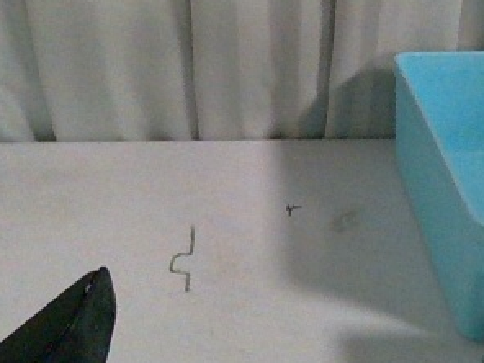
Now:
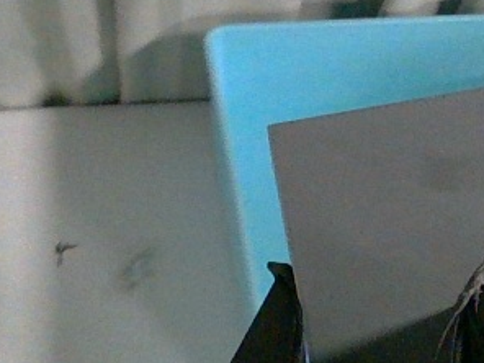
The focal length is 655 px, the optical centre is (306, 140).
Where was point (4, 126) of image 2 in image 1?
[245, 146]
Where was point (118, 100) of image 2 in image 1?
[323, 134]
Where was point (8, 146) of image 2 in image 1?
[249, 156]
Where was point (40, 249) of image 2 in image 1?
[275, 208]
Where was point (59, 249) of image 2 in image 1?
[289, 208]
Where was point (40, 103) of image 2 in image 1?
[268, 136]
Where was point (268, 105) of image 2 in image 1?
[435, 123]
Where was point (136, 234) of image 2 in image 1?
[342, 203]
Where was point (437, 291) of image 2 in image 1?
moved
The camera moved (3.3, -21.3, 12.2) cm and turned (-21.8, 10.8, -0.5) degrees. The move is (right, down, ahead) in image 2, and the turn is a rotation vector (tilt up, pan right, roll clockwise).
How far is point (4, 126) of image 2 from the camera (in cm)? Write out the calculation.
Match in image 1: (245, 146)
Lens distortion: small
Corrected for the turn = (245, 146) rotated by (21.8, -10.8, 0.5) degrees = (107, -122)
Disparity in y = -122 - 126 = -248 px
Pixels from centre = -122 - 140 = -262 px
Depth = (focal length · move down - pixels from centre · move ahead) / disparity = (655 · (-21.3) - (-262) · 12.2) / (-248) = (-13951.5 - (-3196.4)) / (-248) = -10755.1 / (-248) = 43.4 cm
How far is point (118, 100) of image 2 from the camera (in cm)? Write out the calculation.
Match in image 1: (323, 134)
Lens distortion: small
Corrected for the turn = (323, 134) rotated by (21.8, -10.8, 0.5) degrees = (195, -132)
Disparity in y = -132 - 100 = -232 px
Pixels from centre = -132 - 140 = -272 px
Depth = (focal length · move down - pixels from centre · move ahead) / disparity = (655 · (-21.3) - (-272) · 12.2) / (-232) = (-13951.5 - (-3318.4)) / (-232) = -10633.1 / (-232) = 45.8 cm
